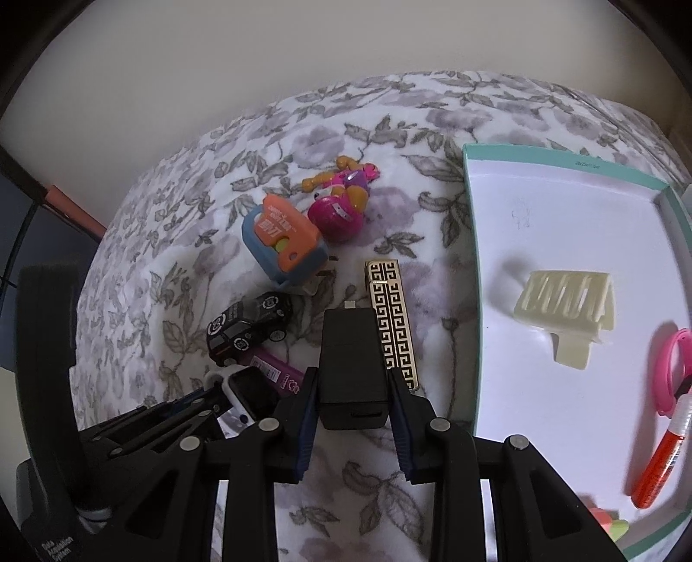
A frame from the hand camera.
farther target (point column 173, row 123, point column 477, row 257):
Point column 173, row 123.
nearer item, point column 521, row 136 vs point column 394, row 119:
Point column 521, row 136.
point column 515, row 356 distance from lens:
128mm.
